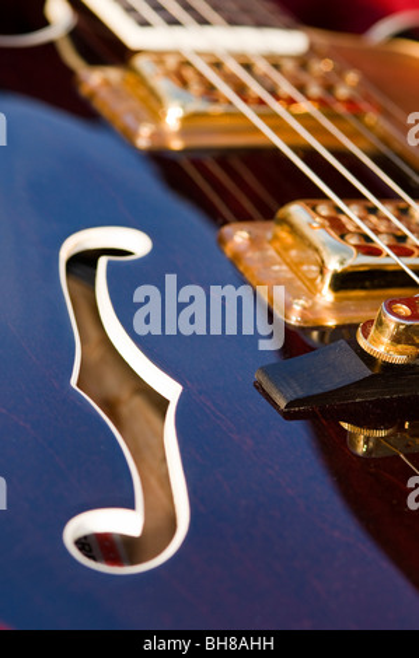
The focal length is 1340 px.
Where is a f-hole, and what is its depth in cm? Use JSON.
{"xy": [132, 429], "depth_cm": 38.0}
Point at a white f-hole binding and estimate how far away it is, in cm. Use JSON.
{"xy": [150, 378], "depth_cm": 39.4}
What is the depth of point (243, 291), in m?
0.429
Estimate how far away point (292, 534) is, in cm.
34.8
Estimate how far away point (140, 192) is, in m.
0.476
